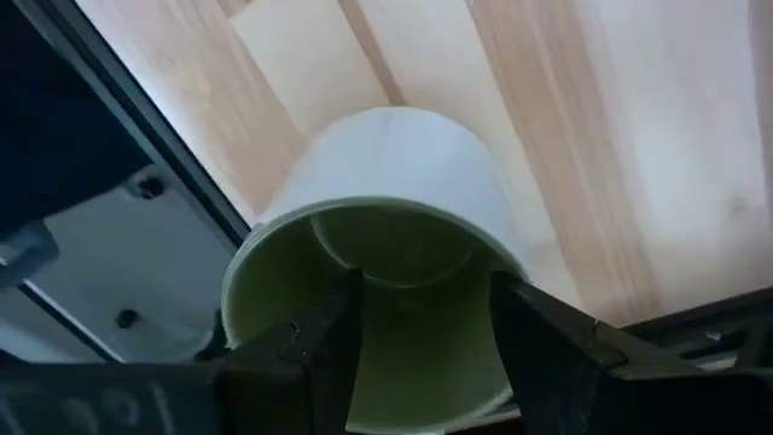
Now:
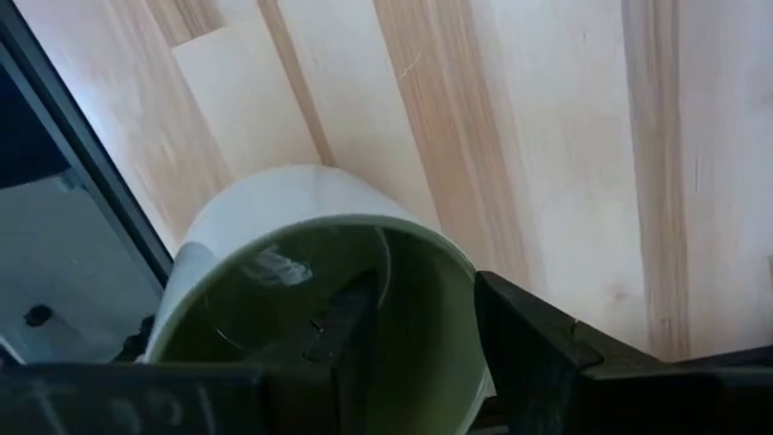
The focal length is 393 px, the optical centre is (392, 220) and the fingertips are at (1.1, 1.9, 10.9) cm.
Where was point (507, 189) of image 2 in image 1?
[598, 109]
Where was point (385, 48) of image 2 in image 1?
out of view
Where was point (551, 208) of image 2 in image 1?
[649, 124]
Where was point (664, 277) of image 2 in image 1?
out of view
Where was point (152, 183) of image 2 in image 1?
[228, 160]
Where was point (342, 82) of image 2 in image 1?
[407, 19]
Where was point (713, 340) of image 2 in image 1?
out of view
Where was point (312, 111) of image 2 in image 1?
[378, 56]
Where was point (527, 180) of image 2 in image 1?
[620, 96]
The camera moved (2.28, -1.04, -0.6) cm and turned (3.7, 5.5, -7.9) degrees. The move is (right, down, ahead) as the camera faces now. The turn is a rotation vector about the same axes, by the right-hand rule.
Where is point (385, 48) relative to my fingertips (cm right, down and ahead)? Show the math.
In image 1: out of view, so can't triangulate
Depth ≈ 15.7 cm
Right of the camera = (x − centre x) × depth / focal length = (385 − 392) × 15.7 / 393 = -0.3 cm
Down from the camera = (y − centre y) × depth / focal length = (48 − 220) × 15.7 / 393 = -6.9 cm
From the fingertips = (right, down, depth) − fingertips = (-0.3, -6.9, 15.7) − (1.1, 1.9, 10.9) = (-1.4, -8.8, 4.8) cm
If I closed now, would that point be between the fingertips? no
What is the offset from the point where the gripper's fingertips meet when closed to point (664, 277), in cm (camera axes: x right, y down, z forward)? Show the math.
In image 1: out of view, so can't triangulate
Depth ≈ 18.8 cm
Right of the camera ≈ 13.2 cm
Down from the camera ≈ 2.8 cm
From the fingertips = (right, down, depth) − fingertips = (13.2, 2.8, 18.8) − (1.1, 1.9, 10.9) = (12.1, 0.9, 7.9) cm
If I closed now, would that point be between the fingertips? no
